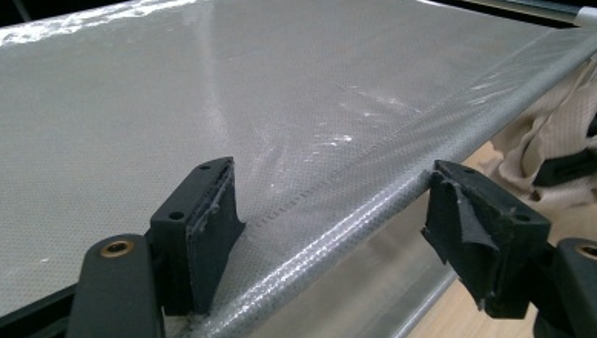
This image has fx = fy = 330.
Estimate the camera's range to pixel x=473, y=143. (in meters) 0.133 m
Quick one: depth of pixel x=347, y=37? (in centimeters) 27.3 cm
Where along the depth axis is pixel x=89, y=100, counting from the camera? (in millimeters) 216 mm
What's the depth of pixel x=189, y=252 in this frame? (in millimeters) 68 mm
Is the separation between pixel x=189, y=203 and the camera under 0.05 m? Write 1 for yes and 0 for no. 0
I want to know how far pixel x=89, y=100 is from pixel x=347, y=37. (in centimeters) 19.5 cm
